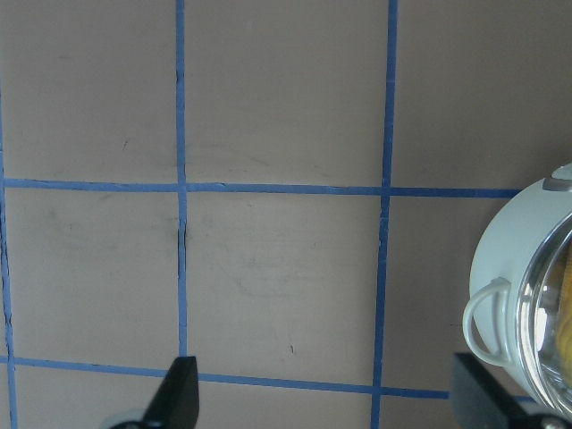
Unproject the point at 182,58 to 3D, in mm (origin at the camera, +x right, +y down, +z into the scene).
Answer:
(-125, -181, 481)

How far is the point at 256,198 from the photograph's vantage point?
19.19 inches

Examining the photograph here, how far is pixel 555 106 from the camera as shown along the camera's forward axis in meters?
0.438

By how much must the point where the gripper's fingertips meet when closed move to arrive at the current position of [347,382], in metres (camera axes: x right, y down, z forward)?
(0.057, 0.144, 0.337)

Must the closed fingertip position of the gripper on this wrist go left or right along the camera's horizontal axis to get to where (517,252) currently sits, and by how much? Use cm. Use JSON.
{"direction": "right", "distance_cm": 18.5}

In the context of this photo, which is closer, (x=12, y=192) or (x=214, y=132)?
(x=214, y=132)

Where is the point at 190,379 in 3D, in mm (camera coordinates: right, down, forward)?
(-32, 54, 135)

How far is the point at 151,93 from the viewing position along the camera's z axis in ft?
1.605

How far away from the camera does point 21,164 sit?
1.704 feet

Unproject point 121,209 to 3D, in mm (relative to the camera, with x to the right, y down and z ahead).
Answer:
(-207, -5, 509)

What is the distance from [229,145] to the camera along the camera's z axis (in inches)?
19.08

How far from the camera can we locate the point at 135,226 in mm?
509

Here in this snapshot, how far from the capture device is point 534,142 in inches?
17.49

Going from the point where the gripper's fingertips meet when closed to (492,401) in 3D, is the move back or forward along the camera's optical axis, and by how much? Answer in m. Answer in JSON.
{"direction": "back", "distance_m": 0.046}

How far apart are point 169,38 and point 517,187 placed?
42.7 cm

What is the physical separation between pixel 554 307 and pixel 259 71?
1.291 feet

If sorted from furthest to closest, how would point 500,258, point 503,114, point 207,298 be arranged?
point 207,298
point 503,114
point 500,258

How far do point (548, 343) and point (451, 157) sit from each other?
21.0 centimetres

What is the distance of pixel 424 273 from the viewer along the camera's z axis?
0.473m

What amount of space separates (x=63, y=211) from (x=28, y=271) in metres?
0.096

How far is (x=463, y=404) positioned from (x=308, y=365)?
1.272 ft

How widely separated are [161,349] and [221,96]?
1.051ft

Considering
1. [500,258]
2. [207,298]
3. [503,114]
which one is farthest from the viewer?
[207,298]

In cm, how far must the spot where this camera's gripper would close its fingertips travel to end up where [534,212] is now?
30.0

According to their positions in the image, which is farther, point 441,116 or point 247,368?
point 247,368

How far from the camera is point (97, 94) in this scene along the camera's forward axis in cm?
49.8
